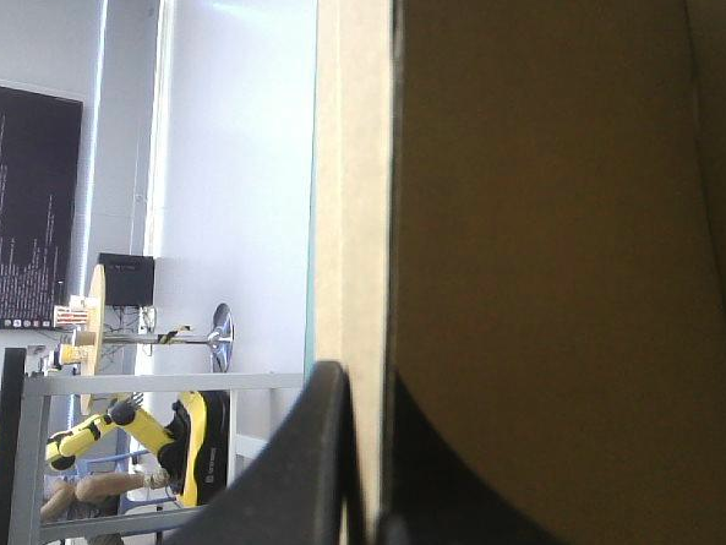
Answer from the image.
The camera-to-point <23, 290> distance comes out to 3.69 m.
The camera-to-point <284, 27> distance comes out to 2.36 m.
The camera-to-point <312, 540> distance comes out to 0.06 m.
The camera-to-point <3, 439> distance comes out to 1.34 m.
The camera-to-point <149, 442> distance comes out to 2.62 m.
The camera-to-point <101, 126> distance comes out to 3.87 m.
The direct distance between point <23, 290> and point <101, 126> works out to 1.13 m.
